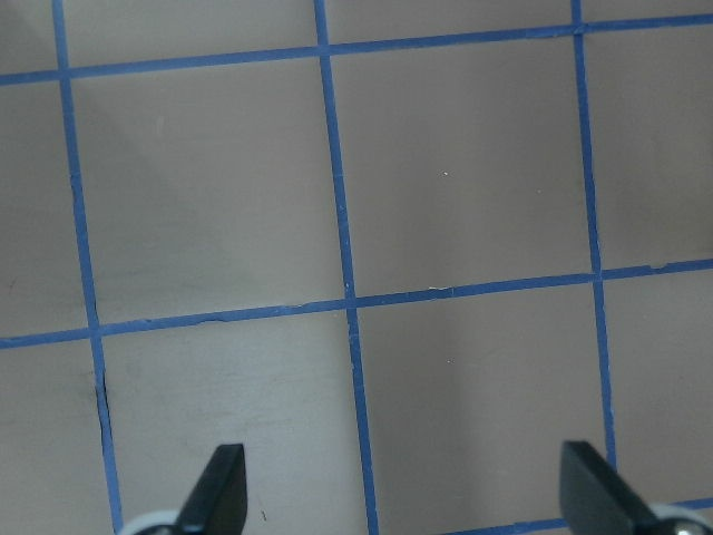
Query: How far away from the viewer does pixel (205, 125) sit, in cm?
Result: Roughly 48.1 centimetres from the viewpoint.
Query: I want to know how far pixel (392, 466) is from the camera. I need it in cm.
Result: The depth is 49.7 centimetres.
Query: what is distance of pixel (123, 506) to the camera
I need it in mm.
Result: Pixel (123, 506) sits about 488 millimetres away.
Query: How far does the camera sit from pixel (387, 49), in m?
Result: It's 0.486 metres away.
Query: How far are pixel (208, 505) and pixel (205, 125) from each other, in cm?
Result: Looks like 42.6 centimetres.
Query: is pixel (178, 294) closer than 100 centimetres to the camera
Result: yes
